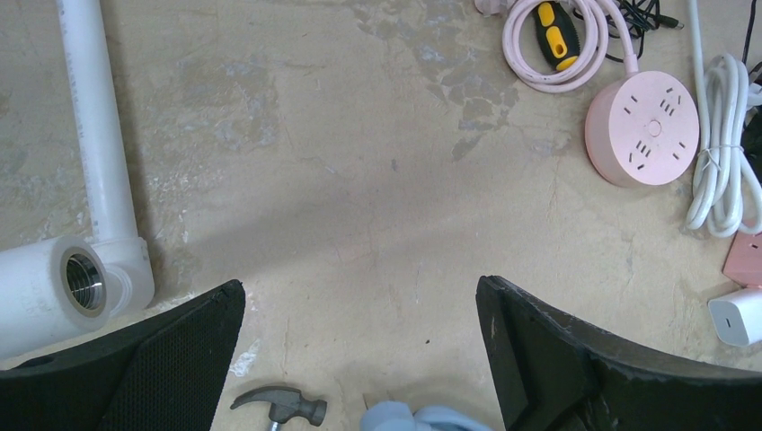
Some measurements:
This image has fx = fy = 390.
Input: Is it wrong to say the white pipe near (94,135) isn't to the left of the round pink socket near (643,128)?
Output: yes
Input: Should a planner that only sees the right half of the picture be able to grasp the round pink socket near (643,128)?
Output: yes
